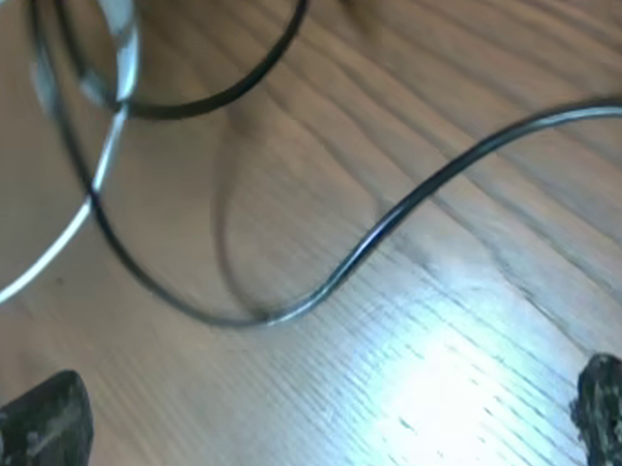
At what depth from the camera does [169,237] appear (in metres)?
0.275

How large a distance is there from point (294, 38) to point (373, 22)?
3.5 centimetres

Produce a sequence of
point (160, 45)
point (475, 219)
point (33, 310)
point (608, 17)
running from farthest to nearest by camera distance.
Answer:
point (33, 310) > point (160, 45) > point (475, 219) > point (608, 17)

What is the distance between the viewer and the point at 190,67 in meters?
0.255

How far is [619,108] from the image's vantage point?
155 millimetres

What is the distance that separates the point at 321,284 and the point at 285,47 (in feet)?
0.302

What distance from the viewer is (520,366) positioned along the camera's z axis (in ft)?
0.591

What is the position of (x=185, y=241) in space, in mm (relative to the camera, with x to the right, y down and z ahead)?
(-58, 4, 269)

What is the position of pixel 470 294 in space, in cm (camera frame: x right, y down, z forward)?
(5.2, 2.0, 18.8)

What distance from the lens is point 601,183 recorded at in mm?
160

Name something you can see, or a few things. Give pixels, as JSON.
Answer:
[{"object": "black cable", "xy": [343, 271]}]

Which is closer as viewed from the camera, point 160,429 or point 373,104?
point 373,104

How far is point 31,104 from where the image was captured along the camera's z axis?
33.9 cm

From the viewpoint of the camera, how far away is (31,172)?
34.7 cm

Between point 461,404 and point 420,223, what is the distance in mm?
62

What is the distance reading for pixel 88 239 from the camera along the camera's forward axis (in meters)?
0.317

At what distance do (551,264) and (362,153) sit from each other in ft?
0.242

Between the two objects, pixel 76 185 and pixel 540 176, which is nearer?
pixel 540 176
